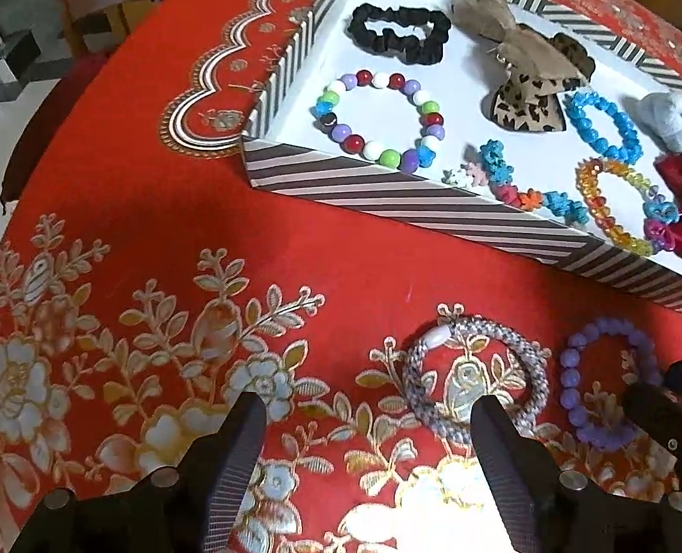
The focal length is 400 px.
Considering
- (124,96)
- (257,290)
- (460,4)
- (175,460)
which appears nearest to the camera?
(175,460)

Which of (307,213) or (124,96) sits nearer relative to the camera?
(307,213)

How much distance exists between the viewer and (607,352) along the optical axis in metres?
0.160

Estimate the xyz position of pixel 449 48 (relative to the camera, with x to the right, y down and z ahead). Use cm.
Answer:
(6.9, -15.5, 22.7)

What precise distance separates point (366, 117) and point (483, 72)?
0.096m

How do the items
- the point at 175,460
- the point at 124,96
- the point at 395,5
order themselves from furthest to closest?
1. the point at 395,5
2. the point at 124,96
3. the point at 175,460

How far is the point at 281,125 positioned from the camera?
0.184 metres

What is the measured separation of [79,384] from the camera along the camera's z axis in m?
0.139

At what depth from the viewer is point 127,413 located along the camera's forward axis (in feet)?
0.448

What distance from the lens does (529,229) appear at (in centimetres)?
14.8

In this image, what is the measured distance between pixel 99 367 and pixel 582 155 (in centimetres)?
28.2

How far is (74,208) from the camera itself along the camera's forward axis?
6.64 inches

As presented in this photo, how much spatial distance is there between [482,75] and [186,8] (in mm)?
224

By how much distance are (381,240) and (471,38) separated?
0.184m

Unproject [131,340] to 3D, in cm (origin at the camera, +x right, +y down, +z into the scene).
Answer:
(-8.8, 2.5, 14.8)

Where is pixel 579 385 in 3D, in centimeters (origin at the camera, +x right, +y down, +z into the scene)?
(10.9, 4.9, 15.3)

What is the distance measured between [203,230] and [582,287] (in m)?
0.182

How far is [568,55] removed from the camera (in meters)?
0.213

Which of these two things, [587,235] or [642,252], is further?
[642,252]

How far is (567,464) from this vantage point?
0.458ft

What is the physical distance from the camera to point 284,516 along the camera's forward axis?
5.02 inches

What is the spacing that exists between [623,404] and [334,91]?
21.2 centimetres
